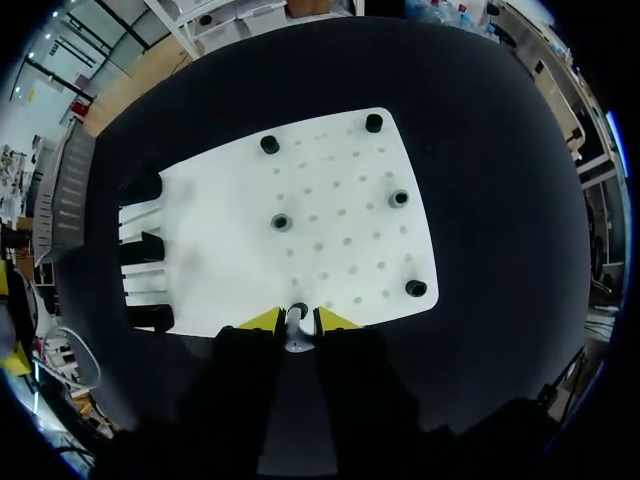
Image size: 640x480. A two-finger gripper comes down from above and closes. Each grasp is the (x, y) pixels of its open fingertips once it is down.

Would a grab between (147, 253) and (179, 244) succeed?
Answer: Yes

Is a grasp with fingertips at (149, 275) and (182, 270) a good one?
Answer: No

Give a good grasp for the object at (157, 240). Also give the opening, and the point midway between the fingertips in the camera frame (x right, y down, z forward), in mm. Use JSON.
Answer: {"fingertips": [[159, 215], [164, 282]], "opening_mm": 59, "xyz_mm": [-124, 13, 149]}

